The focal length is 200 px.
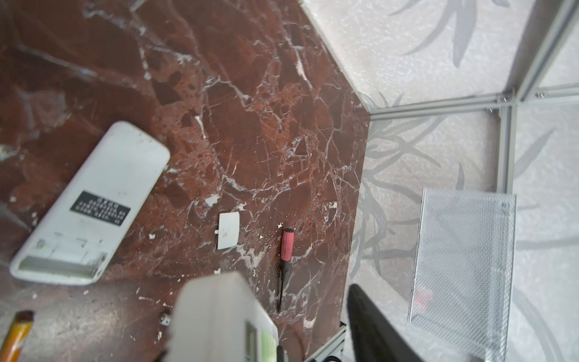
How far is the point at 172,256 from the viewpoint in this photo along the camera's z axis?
0.244 m

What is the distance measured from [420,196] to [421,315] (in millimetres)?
319

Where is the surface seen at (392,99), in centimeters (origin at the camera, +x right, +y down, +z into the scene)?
(35.9, -26.1, 69.7)

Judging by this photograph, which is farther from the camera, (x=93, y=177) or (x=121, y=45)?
(x=121, y=45)

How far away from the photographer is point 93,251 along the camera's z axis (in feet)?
0.584

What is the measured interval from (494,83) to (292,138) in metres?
0.583

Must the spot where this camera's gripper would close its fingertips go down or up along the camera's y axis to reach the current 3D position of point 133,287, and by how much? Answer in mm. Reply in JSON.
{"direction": "down", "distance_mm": 56}

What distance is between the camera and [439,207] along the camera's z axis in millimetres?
578

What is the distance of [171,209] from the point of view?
23.9cm

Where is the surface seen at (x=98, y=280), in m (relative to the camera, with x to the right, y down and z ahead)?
(-0.181, 0.089, 0.194)

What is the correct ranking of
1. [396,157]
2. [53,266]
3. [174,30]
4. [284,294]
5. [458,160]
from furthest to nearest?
[396,157] > [458,160] > [284,294] > [174,30] > [53,266]

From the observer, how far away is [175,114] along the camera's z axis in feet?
0.770

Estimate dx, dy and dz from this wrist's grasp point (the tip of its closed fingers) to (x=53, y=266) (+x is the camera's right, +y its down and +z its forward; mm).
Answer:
(-187, 14, 68)

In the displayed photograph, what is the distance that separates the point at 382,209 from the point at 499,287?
327 mm

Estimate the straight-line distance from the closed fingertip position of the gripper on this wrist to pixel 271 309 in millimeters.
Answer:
354

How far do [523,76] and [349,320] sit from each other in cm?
70.1

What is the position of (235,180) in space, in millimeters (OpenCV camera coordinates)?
(-80, 1, 305)

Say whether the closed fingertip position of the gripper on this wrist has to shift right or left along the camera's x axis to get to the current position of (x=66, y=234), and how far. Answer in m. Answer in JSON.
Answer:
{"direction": "left", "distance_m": 0.178}

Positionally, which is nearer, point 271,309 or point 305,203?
point 271,309

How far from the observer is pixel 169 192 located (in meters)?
0.236

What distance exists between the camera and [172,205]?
239 mm

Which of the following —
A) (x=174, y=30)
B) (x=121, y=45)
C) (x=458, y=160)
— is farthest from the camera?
(x=458, y=160)

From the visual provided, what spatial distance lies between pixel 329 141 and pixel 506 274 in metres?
0.525

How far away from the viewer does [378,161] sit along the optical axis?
758 mm

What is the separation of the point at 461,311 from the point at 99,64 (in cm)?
82.3

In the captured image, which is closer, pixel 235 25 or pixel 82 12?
pixel 82 12

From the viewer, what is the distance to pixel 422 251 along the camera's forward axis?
0.552 m
